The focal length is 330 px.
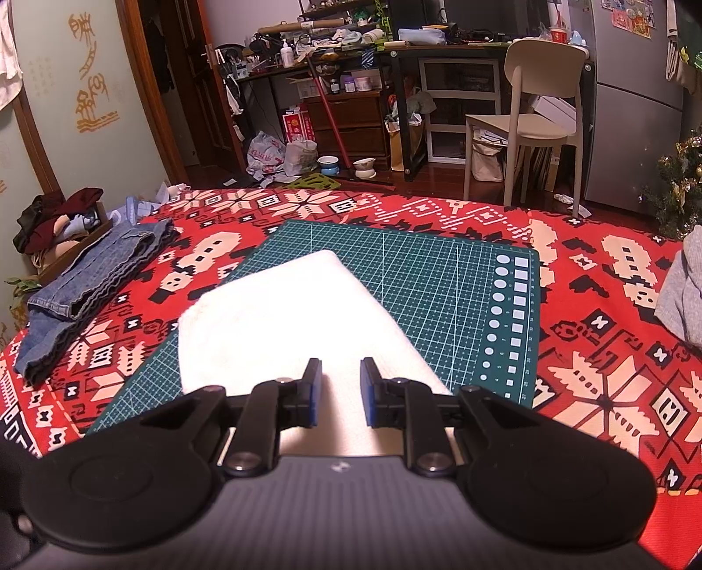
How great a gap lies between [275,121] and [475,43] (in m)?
1.656

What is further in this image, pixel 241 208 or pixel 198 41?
pixel 198 41

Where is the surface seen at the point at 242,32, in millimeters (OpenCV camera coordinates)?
(-750, -1976, 1871)

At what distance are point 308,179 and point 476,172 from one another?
0.957 m

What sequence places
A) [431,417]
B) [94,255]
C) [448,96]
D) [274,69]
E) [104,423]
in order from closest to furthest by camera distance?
[431,417], [104,423], [94,255], [448,96], [274,69]

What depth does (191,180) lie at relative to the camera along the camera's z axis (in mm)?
2404

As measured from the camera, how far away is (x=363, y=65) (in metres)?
1.473

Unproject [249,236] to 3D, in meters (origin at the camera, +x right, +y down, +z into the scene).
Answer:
(-0.117, -0.066, 0.412)

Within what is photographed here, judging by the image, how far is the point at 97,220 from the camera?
3.702ft

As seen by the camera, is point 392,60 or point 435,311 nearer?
point 435,311

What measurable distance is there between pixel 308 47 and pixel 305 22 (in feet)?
0.819

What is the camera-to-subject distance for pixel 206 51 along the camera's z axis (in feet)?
5.305

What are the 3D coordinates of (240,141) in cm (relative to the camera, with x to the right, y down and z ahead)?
(-69.6, -102.9, 207.3)

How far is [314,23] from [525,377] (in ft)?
7.399

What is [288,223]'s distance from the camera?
1.365 ft

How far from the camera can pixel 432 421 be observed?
71 millimetres

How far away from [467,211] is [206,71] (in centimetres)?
237.8

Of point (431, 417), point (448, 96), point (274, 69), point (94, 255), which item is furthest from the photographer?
point (274, 69)

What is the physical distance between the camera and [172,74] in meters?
2.301

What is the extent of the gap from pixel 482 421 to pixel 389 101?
1947mm

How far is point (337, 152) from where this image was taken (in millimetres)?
1914

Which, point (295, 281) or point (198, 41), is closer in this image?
point (295, 281)

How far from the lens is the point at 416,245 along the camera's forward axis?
1.088 ft
